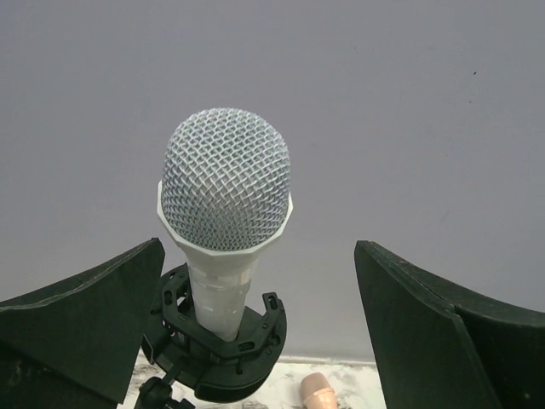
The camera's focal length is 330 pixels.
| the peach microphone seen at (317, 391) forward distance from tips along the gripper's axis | 1.0 inches |
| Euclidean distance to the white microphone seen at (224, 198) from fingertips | 2.3 inches |
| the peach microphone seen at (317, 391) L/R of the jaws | Right |
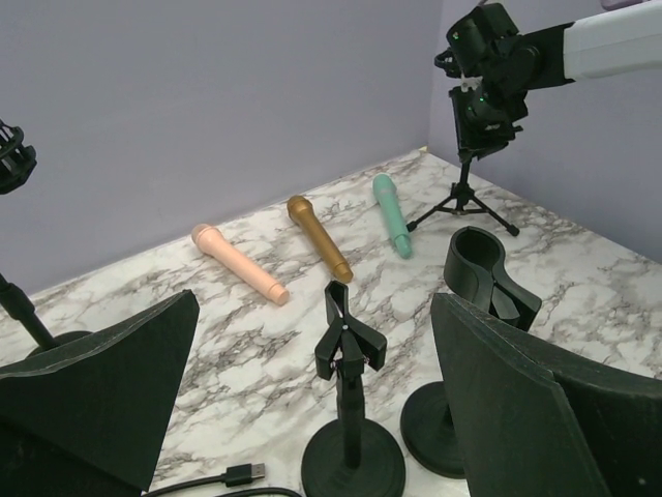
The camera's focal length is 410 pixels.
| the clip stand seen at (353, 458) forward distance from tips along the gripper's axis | 0.8 inches |
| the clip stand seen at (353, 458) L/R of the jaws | Right |
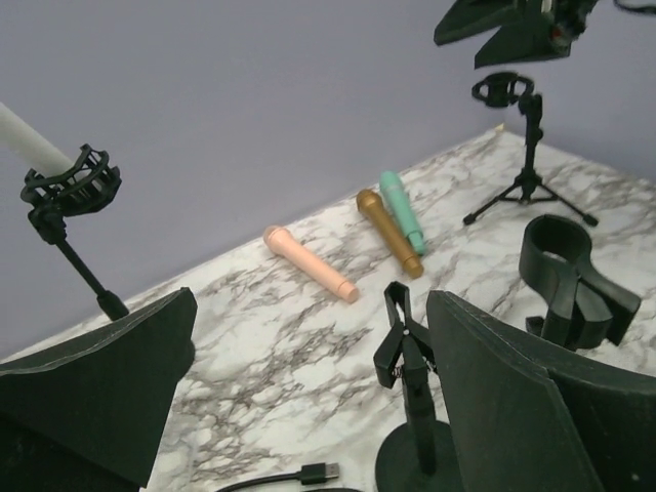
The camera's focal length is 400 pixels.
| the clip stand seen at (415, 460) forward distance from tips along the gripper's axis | 0.5 inches |
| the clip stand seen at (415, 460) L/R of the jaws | Right |
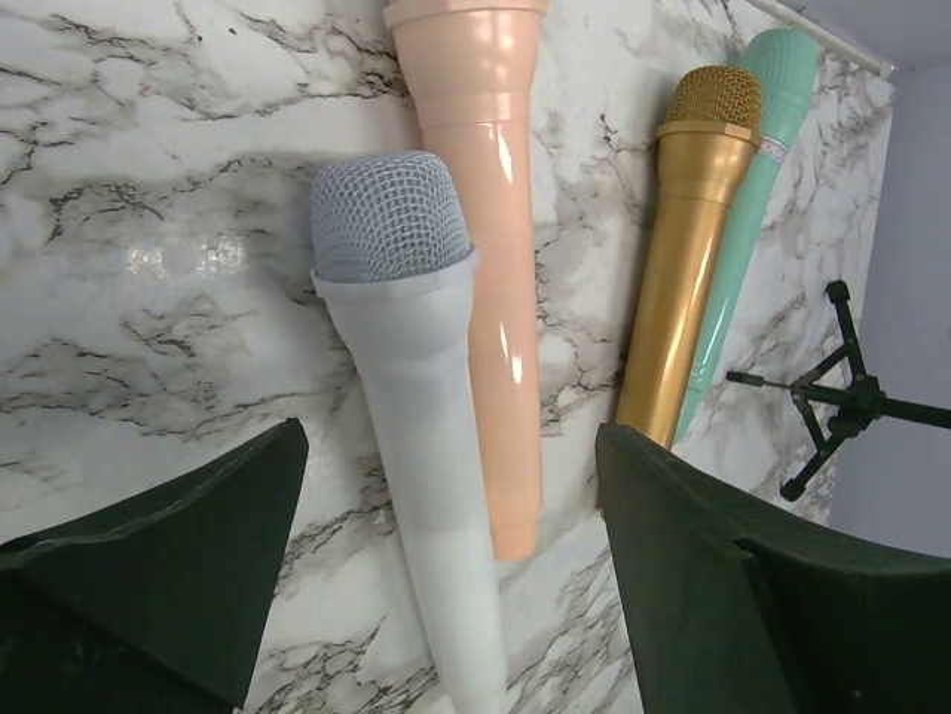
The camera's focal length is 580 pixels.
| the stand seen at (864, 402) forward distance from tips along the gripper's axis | 6.8 inches |
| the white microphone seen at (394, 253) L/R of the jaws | Left |
